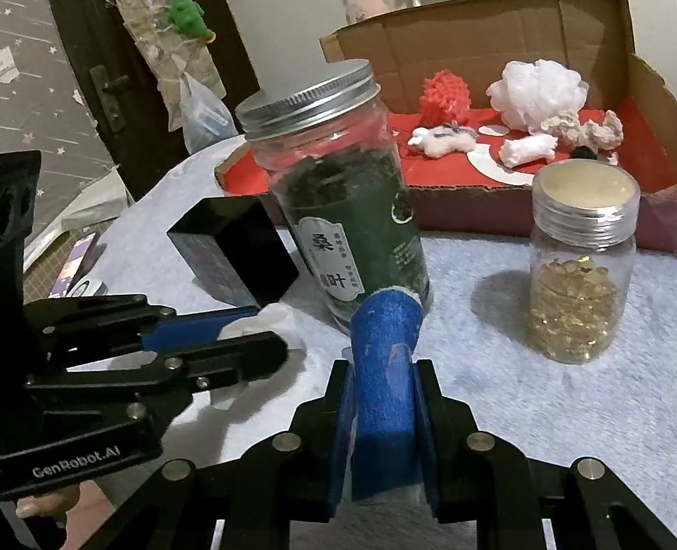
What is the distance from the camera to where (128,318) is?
0.155 meters

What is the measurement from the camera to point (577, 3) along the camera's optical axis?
0.767ft

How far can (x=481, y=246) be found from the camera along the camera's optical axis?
0.206 metres

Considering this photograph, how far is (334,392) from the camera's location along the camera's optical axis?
9.8 cm

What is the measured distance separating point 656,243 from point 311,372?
20.4cm

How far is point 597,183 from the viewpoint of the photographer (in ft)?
0.322

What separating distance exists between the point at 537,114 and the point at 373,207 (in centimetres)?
23.8

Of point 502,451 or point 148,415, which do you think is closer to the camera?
point 502,451

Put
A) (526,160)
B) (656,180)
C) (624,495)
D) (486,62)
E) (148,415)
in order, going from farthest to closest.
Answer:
(486,62), (526,160), (656,180), (148,415), (624,495)

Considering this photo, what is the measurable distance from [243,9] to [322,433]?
1.794 meters

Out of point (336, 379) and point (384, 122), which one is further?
point (384, 122)

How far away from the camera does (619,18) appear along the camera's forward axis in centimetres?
21.4

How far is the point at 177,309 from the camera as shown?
0.905 ft

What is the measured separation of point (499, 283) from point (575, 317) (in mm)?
64

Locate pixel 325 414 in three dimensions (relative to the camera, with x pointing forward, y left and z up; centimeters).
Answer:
(8.9, 0.4, -3.6)

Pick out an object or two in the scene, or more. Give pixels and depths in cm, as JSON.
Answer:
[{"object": "tea jar", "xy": [342, 216], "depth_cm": 13.8}]

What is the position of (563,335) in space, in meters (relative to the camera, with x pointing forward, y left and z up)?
(0.126, -0.091, -0.025)

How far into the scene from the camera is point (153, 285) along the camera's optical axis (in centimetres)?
32.7
